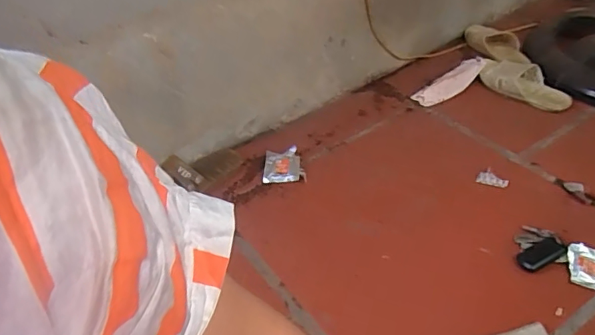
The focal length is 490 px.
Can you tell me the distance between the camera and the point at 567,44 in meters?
1.14

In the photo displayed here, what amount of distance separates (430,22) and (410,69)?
0.418ft

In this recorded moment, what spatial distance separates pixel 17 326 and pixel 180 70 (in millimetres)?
804

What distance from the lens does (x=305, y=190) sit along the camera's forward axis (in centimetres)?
89.9

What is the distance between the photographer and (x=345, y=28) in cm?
106.4

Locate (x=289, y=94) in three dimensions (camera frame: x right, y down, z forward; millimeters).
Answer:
(-18, -154, 1039)

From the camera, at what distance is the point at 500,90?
1048 mm

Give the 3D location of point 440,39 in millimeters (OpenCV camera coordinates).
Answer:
(351, -313, 1216)

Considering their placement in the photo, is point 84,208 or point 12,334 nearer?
point 12,334

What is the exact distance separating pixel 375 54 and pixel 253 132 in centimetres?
33.9

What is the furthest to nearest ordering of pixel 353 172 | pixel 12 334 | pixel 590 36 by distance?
pixel 590 36, pixel 353 172, pixel 12 334

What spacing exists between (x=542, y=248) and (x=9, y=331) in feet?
2.43

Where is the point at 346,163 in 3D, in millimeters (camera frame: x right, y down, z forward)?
(94, -8, 951)

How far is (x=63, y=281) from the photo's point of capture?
173 millimetres

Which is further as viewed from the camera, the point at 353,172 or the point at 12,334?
the point at 353,172

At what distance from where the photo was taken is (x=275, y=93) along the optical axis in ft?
3.34

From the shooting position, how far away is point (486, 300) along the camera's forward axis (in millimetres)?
690

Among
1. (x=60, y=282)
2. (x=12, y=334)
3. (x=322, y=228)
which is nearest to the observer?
(x=12, y=334)

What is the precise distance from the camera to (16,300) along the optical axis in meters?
0.15

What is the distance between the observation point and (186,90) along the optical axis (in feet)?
3.05

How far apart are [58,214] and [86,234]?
0.01 m

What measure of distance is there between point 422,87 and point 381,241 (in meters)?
0.46

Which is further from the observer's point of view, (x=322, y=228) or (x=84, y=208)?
(x=322, y=228)
